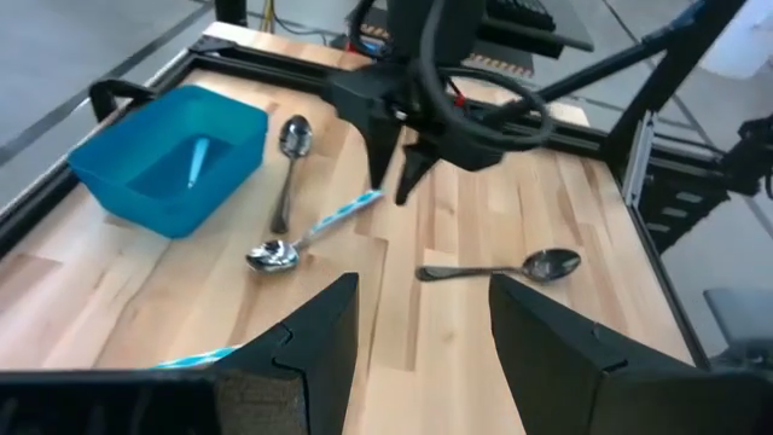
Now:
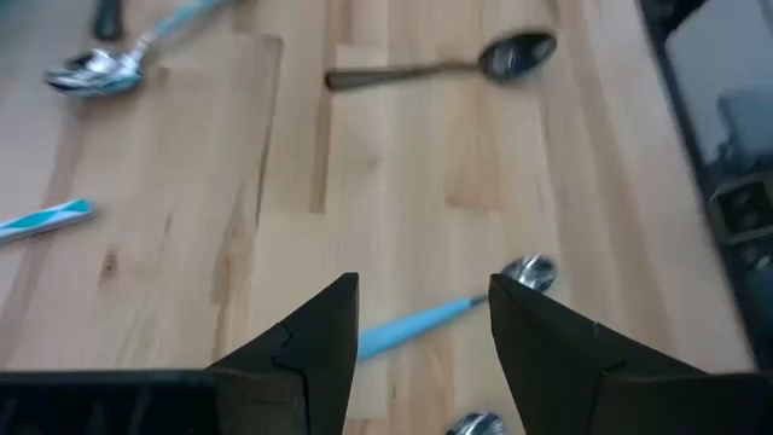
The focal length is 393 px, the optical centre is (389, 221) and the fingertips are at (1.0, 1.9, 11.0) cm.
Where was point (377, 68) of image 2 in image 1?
[452, 267]
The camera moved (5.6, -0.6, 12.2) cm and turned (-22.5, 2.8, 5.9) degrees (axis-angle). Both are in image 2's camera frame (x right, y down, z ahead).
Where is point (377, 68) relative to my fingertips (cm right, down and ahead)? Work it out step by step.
Match in image 1: (452, 267)
Lens distortion: small
With the camera's turn undone = (452, 267) rotated by (22.5, -2.8, -5.9) degrees = (430, 104)
Parallax in x = 430 - 377 = 53 px
Pixels from centre = 430 - 389 = 41 px
Depth = (focal length * move right - pixels from centre * move ahead) / parallax = (393 * 5.6 - 41 * 12.2) / 53 = (2200.8 - 500.2) / 53 = 1700.6 / 53 = 32.1 cm
Right of the camera = (x - centre x) * depth / focal length = (377 - 389) * 32.1 / 393 = -1.0 cm
Down from the camera = (y - centre y) * depth / focal length = (68 - 221) * 32.1 / 393 = -12.5 cm
Offset = (right, down, depth) - fingertips = (-1.0, -12.5, 32.1) - (1.0, 1.9, 11.0) = (-2.0, -14.4, 21.1) cm
If I closed now, would that point be between the fingertips? no
